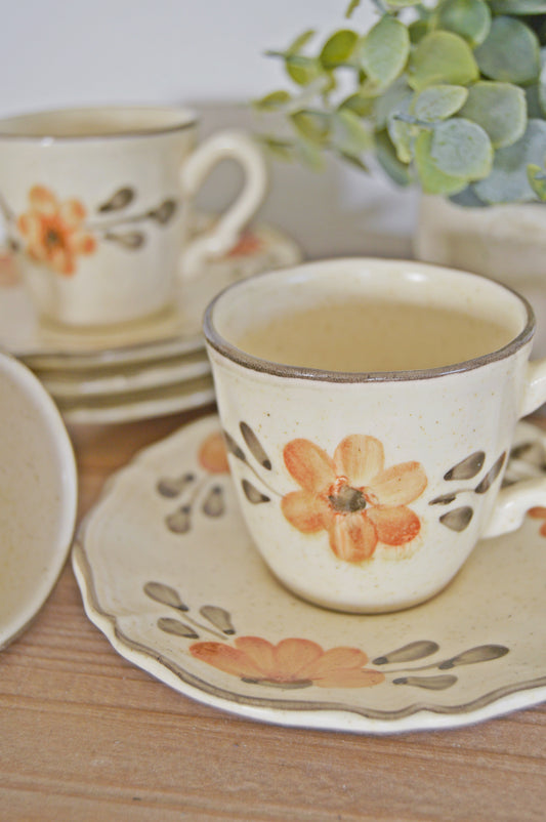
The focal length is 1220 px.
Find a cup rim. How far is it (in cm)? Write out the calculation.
Location: (360, 377)
Opposite edges: (206, 334), (535, 325)
Span in pixels = sqrt((535 - 206)^2 + (334 - 325)^2) = 329 px
True span: about 8.0 cm
Distance = focal length * true span / span in pixels = 1220 * 8.0 / 329 = 29.7 cm
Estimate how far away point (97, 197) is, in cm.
40.6
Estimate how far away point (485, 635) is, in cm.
31.3
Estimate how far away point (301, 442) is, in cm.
30.3
